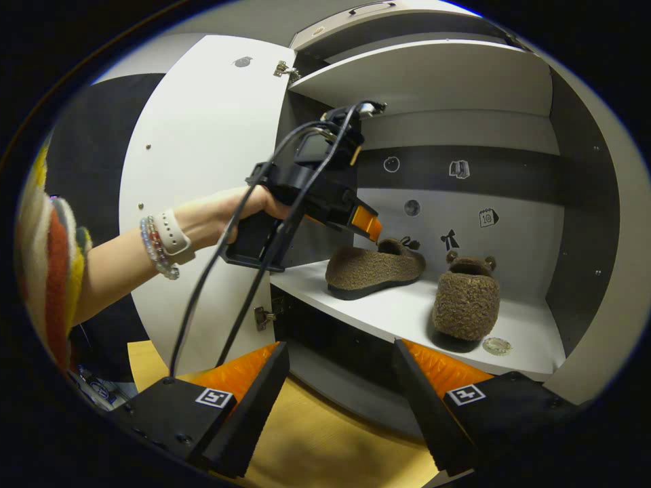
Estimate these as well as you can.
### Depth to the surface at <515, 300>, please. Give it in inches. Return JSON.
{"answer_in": 10.3}

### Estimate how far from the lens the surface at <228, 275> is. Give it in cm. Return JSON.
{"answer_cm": 33.8}

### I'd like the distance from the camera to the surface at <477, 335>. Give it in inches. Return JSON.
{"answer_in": 5.8}

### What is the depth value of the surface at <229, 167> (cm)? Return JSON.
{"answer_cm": 30.8}

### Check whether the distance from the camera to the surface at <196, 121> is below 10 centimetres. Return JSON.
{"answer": false}

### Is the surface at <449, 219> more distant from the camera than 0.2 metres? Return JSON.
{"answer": true}

